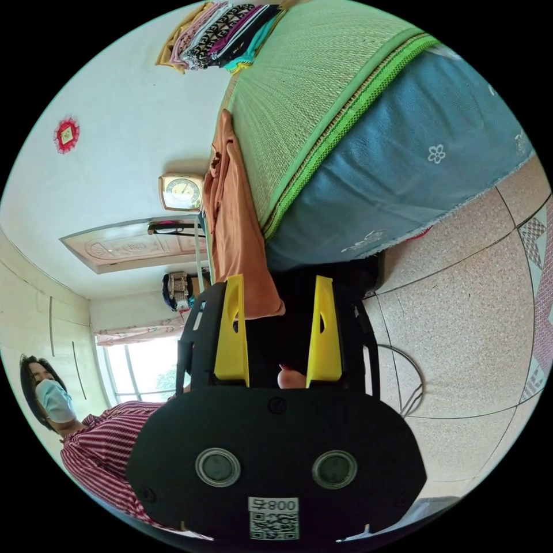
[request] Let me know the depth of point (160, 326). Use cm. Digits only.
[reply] 229.3
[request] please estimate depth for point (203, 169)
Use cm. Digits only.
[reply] 86.3
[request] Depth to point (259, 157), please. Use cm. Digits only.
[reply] 19.5
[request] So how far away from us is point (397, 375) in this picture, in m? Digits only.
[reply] 0.491
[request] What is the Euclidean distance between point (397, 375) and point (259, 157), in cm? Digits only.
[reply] 83.8
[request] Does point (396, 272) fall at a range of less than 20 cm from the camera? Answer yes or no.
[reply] No
